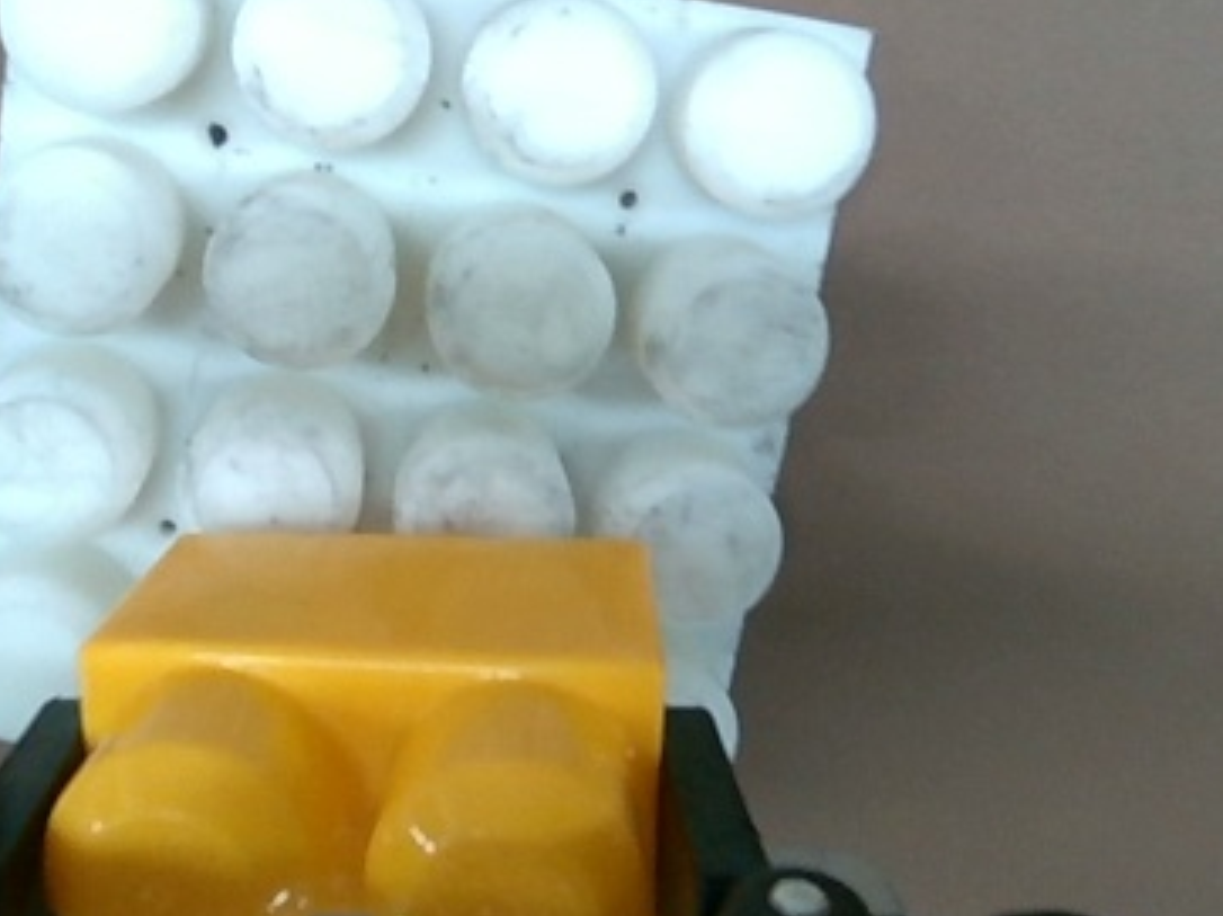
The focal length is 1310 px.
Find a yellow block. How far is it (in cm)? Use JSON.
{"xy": [400, 728], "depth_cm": 13.5}
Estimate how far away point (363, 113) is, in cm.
17.9
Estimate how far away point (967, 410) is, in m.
0.216
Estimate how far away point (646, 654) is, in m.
0.137
